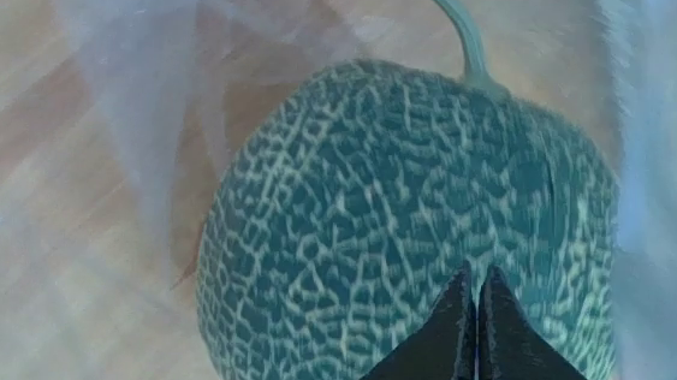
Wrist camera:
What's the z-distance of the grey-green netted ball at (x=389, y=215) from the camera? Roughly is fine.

17 cm

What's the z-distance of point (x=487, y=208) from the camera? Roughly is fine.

17 cm

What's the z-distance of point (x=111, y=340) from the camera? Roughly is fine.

26 cm

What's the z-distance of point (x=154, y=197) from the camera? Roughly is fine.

27 cm

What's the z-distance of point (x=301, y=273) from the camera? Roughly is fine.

17 cm

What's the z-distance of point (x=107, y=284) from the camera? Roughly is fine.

26 cm

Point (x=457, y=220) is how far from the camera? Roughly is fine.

17 cm

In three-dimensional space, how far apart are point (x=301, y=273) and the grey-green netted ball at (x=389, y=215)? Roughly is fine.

2 cm

